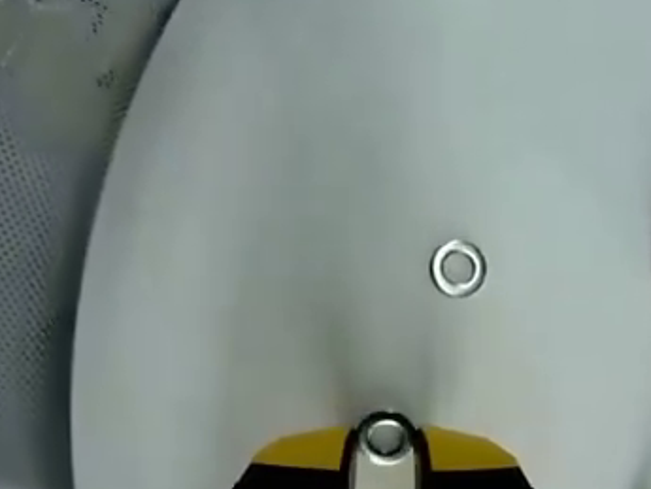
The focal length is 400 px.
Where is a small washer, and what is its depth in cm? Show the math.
Location: (453, 287)
Endpoints: (458, 240), (458, 297)
Apparent size = 297 - 240 = 57 px
True size ≈ 1.9 cm
Distance from the camera = focal length * true size / apparent size = 400 * 1.9 / 57 = 13.3 cm
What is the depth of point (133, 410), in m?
0.125
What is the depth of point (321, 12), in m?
0.158
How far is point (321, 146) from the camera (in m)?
0.143
